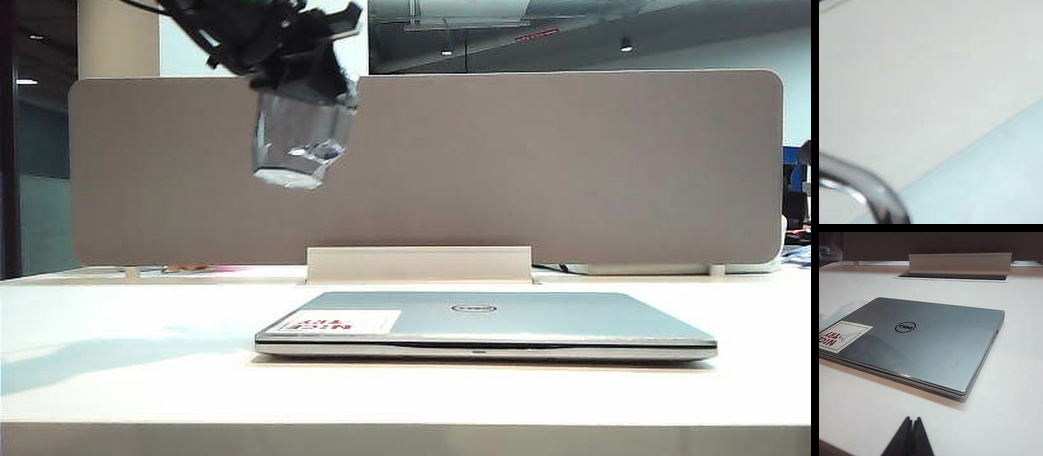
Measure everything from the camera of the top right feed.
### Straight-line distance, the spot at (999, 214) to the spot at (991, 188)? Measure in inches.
0.7 in

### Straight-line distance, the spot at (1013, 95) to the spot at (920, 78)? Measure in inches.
2.9 in

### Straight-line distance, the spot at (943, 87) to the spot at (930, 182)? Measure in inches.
3.8 in

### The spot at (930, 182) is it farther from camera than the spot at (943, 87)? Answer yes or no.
no

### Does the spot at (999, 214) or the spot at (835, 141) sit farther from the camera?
the spot at (835, 141)

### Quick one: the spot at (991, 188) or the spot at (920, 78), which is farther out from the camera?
the spot at (920, 78)

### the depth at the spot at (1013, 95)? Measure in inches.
15.4 in

